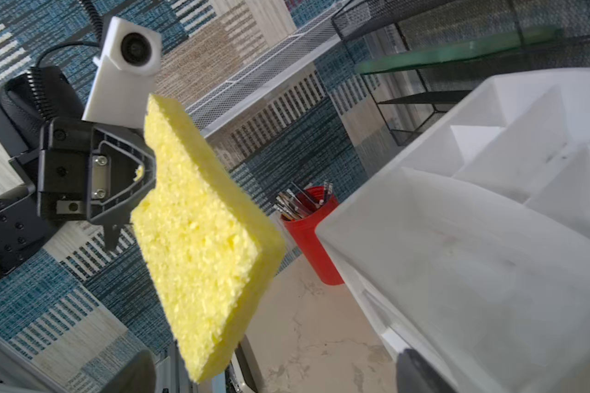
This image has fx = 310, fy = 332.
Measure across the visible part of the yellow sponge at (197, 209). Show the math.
True size ≈ 12.3 cm
Edge pixels: (153, 95), (244, 330)
Size in the image = √((244 − 153)² + (330 − 95)²) = 252 px
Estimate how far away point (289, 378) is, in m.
0.504
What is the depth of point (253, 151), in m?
0.718
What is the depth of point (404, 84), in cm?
75.2
